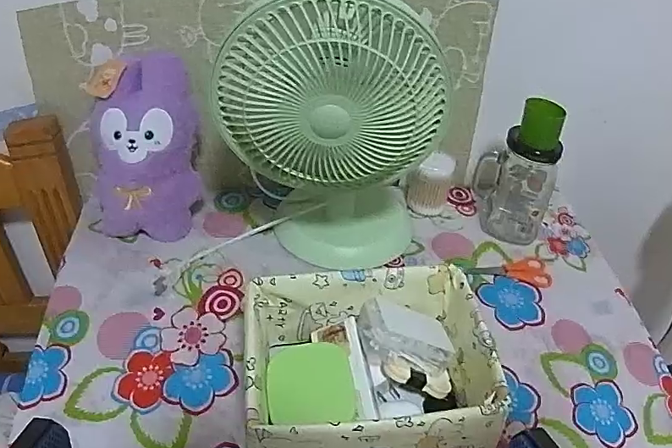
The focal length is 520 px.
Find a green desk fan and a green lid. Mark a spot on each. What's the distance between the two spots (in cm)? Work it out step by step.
Green desk fan: pixel (327, 79), depth ≈ 39.6 cm
Green lid: pixel (543, 117), depth ≈ 51.7 cm
Difference in the image plane ≈ 26.0 cm
Depth difference = 51.7 - 39.6 = 12.1 cm
Total distance = √(difference in the image plane² + depth difference²) = √(26.0² + 12.1²) = 28.7 cm
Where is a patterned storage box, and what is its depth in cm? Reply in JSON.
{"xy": [285, 308], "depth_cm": 47.1}
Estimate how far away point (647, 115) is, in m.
0.660
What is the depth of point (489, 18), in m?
0.566
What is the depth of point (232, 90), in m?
0.436
